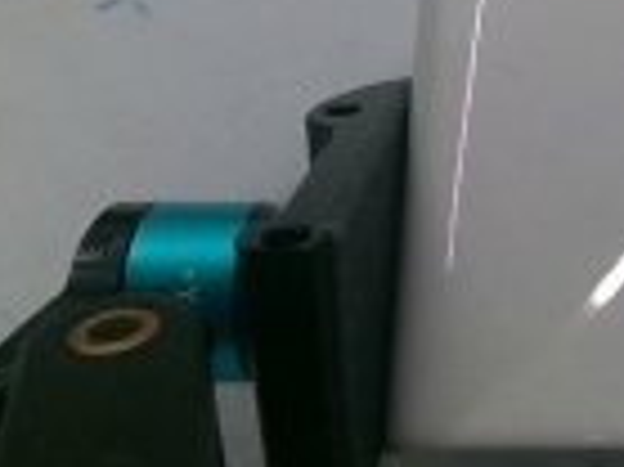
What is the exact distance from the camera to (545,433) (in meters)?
0.07

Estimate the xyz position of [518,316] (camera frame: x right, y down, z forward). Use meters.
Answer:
(0.016, 0.007, 0.077)

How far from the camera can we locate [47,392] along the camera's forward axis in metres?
0.07

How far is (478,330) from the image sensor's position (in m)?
0.08

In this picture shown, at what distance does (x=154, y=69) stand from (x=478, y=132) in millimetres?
58

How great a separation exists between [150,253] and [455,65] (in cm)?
3.0

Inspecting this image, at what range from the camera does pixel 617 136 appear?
0.260ft

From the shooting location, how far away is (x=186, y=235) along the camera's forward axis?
8.3 centimetres

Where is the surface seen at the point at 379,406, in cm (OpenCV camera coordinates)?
(0.6, 1.4, 8.0)

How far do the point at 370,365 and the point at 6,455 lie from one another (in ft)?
0.09

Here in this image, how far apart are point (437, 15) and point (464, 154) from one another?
0.048 feet

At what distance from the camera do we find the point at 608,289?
75 mm

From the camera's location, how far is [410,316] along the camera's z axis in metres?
0.08

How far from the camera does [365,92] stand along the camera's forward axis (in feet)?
0.31

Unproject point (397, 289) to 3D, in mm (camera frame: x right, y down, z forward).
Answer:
(7, 5, 83)

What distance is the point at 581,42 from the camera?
83 millimetres
